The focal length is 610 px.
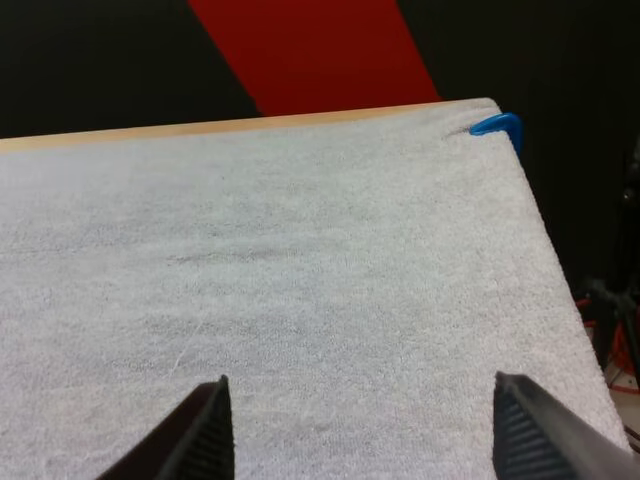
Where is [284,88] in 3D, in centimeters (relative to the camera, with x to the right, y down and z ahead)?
(-7.2, -27.0, 102.4)

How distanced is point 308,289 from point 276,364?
7.8cm

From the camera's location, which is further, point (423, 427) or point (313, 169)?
point (313, 169)

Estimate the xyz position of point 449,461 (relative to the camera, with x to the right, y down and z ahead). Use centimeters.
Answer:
(7.3, 12.6, 36.4)

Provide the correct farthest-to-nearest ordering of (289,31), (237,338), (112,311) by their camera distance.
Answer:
(289,31)
(112,311)
(237,338)

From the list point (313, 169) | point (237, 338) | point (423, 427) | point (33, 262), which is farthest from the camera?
point (313, 169)

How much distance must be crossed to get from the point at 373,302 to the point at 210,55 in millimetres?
669

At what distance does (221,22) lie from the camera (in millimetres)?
959

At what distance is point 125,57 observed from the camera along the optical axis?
99.4cm

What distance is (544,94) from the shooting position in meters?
1.016

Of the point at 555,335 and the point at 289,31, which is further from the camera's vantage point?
the point at 289,31

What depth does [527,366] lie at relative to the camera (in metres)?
0.410

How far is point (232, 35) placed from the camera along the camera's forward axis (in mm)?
972

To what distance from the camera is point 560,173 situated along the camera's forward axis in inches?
43.80

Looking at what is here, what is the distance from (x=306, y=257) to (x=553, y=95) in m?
0.683

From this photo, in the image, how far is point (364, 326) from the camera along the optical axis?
454 millimetres

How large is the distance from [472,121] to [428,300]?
282 millimetres

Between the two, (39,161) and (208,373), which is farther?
(39,161)

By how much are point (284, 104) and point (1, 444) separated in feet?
2.466

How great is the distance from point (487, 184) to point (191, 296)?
0.954 ft

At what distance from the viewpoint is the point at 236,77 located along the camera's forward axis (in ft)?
3.325

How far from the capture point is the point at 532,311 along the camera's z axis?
44.7cm

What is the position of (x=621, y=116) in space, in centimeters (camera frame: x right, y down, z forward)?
(49.7, -22.5, 103.7)
